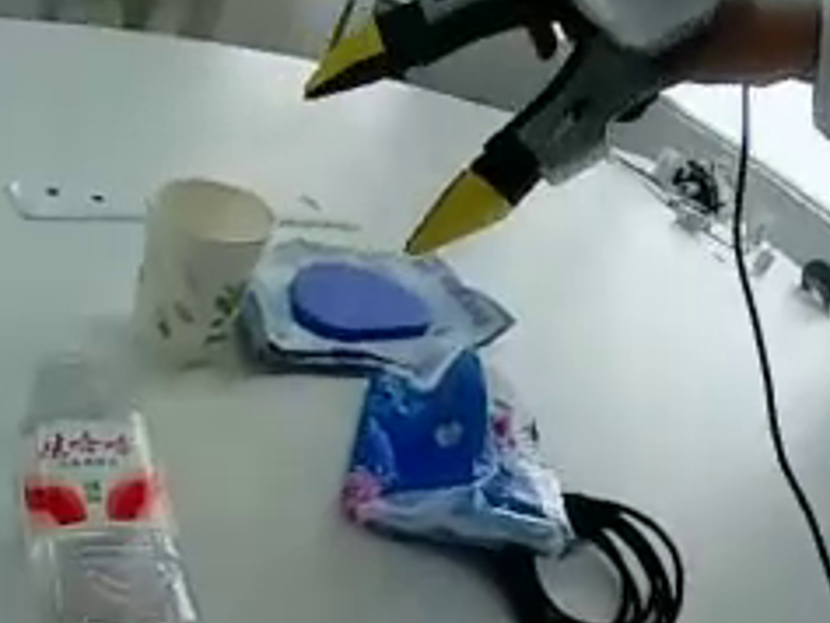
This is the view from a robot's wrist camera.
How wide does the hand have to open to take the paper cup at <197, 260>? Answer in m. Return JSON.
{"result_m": 0.051}

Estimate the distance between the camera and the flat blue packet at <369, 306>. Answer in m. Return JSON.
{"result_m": 0.487}

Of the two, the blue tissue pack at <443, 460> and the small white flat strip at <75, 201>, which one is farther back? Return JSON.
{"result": "small white flat strip"}

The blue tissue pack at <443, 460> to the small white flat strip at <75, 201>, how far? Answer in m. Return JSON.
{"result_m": 0.314}

